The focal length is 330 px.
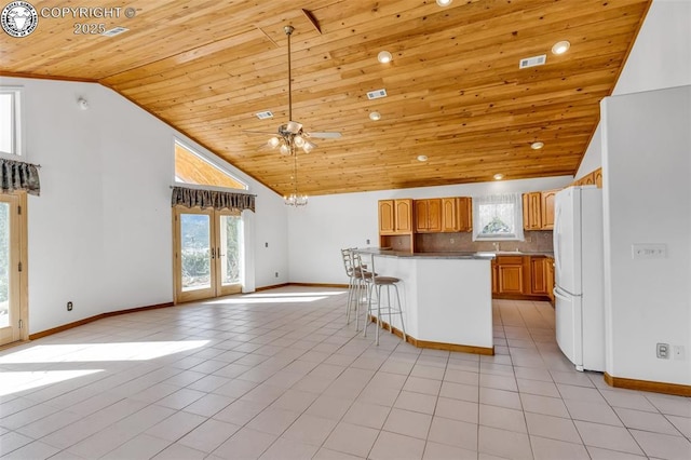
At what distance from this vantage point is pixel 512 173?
6586mm

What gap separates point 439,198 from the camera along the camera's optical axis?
23.3 feet

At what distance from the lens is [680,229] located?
99.7 inches

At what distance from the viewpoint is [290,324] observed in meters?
4.80

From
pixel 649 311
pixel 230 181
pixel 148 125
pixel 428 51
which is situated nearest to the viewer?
pixel 649 311

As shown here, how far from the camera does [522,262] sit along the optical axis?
630cm

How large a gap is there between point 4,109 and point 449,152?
655 centimetres

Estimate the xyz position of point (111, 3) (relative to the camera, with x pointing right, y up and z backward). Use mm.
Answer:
(-2246, 2173, -3129)

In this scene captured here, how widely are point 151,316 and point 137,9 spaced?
4386 millimetres

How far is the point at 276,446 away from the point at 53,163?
16.6ft

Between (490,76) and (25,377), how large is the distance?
6039 mm

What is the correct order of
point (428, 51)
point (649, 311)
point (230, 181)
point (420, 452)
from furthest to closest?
1. point (230, 181)
2. point (428, 51)
3. point (649, 311)
4. point (420, 452)

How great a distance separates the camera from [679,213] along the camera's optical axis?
2.54m

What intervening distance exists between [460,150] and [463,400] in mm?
4476

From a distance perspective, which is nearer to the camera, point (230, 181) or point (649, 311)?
point (649, 311)

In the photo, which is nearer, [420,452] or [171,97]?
[420,452]

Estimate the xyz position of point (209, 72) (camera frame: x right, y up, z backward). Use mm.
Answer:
(-1929, 2237, -4637)

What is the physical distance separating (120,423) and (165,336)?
7.19 ft

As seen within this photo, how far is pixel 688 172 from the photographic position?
8.27 ft

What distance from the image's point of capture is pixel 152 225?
598 centimetres

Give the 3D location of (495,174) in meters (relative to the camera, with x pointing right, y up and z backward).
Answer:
(3.07, 1.14, -6.68)

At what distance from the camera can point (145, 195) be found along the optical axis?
590 cm

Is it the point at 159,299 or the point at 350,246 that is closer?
the point at 159,299
